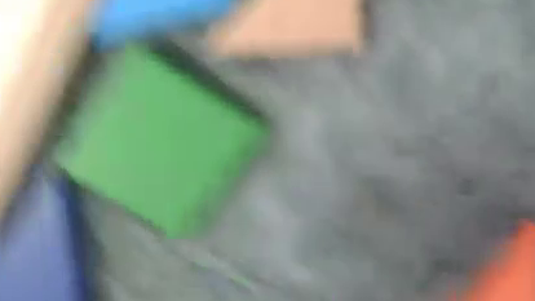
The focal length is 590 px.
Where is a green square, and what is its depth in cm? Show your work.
Pixel: (157, 142)
Opposite edges: (84, 98), (229, 188)
Size in the image = √((229 - 84)² + (188 - 98)²) = 171 px
True size ≈ 4.0 cm
Depth = focal length · true size / size in the image = 590 · 4.0 / 171 = 13.8 cm
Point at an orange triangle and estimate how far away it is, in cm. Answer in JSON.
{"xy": [303, 7], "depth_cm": 12.4}
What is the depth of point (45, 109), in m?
0.13
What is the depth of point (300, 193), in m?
0.15
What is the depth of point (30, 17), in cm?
12.8
